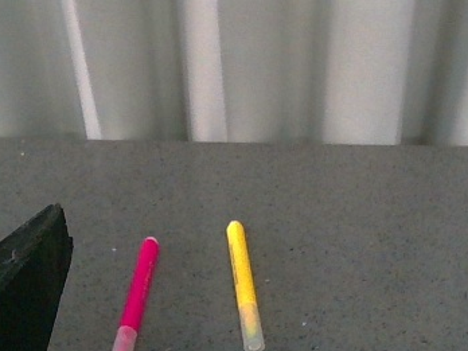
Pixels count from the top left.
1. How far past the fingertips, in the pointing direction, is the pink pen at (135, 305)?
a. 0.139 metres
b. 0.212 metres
b. 0.212 metres
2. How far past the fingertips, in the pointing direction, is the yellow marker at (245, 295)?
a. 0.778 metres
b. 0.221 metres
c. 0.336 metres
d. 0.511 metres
b. 0.221 metres
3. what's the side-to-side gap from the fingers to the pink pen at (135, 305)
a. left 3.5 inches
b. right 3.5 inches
a. left 3.5 inches
